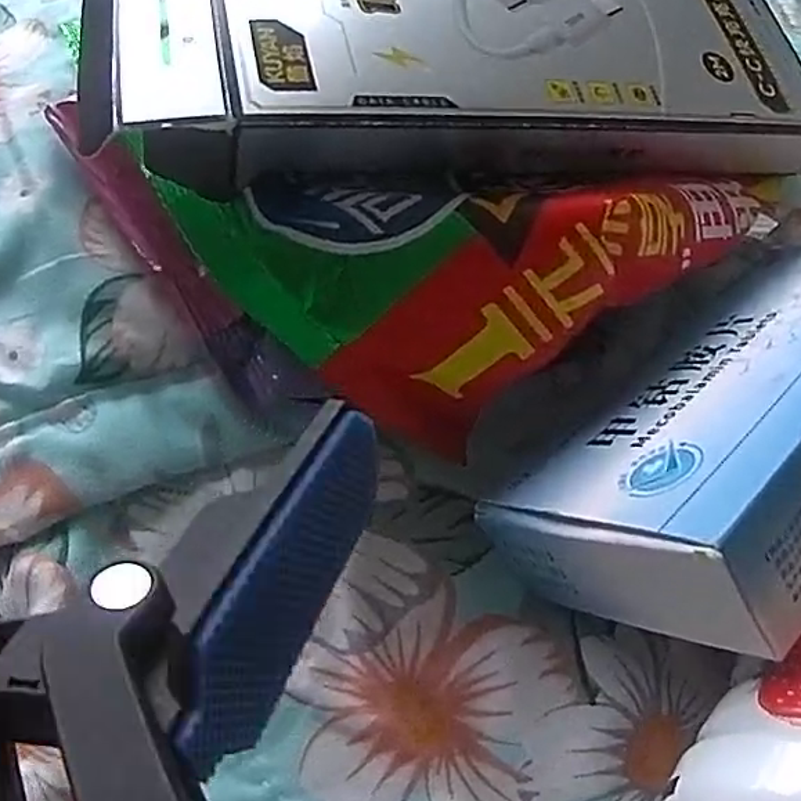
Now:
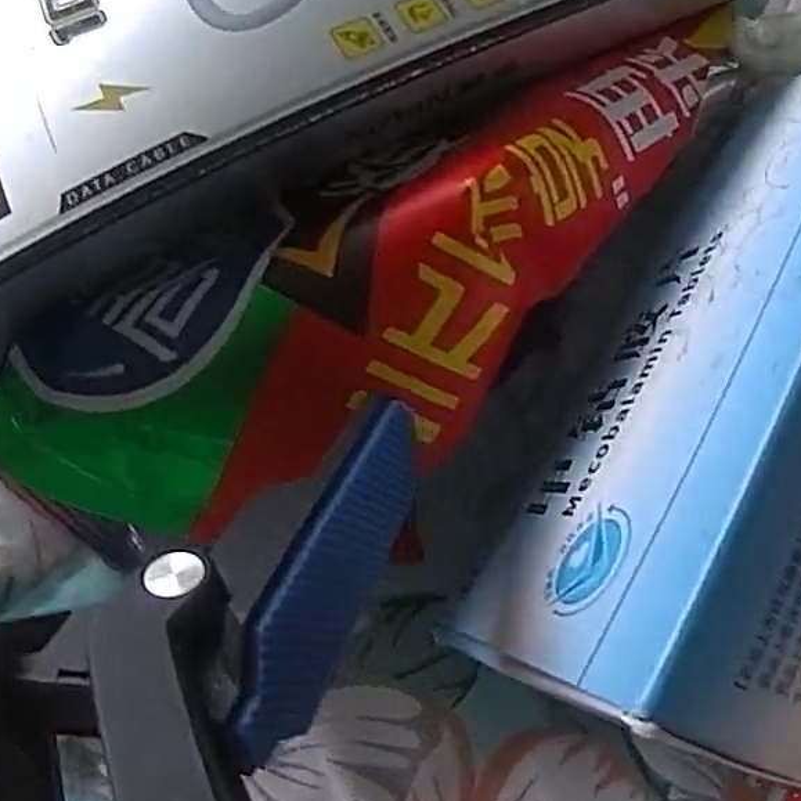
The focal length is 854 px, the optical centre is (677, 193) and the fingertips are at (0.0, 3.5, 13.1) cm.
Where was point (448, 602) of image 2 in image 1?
[483, 495]
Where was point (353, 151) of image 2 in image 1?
[517, 168]
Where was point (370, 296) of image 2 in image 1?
[524, 245]
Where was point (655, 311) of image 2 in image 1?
[713, 347]
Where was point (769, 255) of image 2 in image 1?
out of view
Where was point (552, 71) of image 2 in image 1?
[658, 169]
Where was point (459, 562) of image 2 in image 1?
[493, 475]
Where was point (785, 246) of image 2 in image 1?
out of view
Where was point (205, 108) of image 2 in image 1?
[458, 89]
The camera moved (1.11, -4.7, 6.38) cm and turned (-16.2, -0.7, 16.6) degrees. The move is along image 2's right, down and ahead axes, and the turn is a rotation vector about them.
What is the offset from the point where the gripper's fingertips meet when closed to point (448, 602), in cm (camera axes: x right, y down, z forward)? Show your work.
Same point in image 1: (483, 495)
Lens distortion: large, but it mostly cancels out here
Without the rotation = (483, 495) rotated by (16.2, 0.7, -16.6) degrees = (560, 282)
Parallax in y = 282 - 602 = -320 px
Pixels from centre = 282 - 193 = 89 px
Depth = (focal length * move down - pixels from centre * move ahead) / parallax = (854 * (-4.7) - 89 * 6.38) / (-320) = (-4013.8 - 567.82) / (-320) = -4581.62 / (-320) = 14.3 cm
Right of the camera: about -4.3 cm
Down from the camera: about 7.7 cm
From the fingertips = (right, down, depth) - fingertips = (-4.3, 7.7, 14.3) - (0.0, 3.5, 13.1) = (-4.3, 4.2, 1.2) cm
Between the fingers? no
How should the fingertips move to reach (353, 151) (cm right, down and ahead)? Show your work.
Same point in image 1: (517, 168)
Lens distortion: large, but it mostly cancels out here
Without the rotation = (517, 168) rotated by (16.2, 0.7, -16.6) degrees = (485, -30)
Parallax in y = -30 - 151 = -181 px
Pixels from centre = -30 - 193 = -223 px
Depth = (focal length * move down - pixels from centre * move ahead) / parallax = (854 * (-4.7) - (-223) * 6.38) / (-181) = (-4013.8 - (-1422.74)) / (-181) = -2591.06 / (-181) = 14.3 cm
Right of the camera: about -5.7 cm
Down from the camera: about -0.7 cm
From the fingertips = (right, down, depth) - fingertips = (-5.7, -0.7, 14.3) - (0.0, 3.5, 13.1) = (-5.7, -4.2, 1.2) cm
Between the fingers? no
